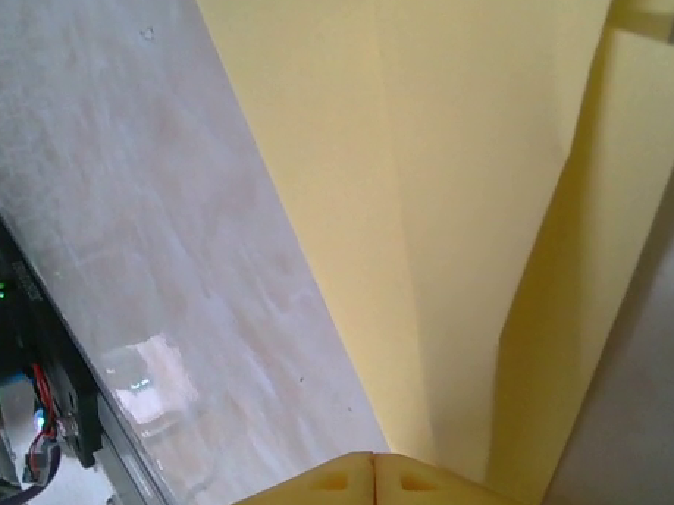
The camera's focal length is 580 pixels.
i need the depth for the sheet at (457, 128)
In cm, please. 7.8
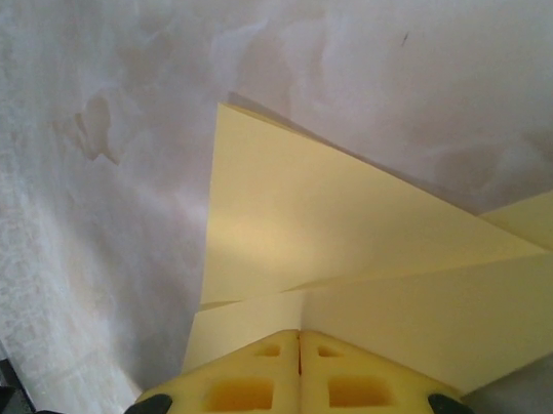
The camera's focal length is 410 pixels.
i need the depth for point (244, 389)
In cm, please. 7.3
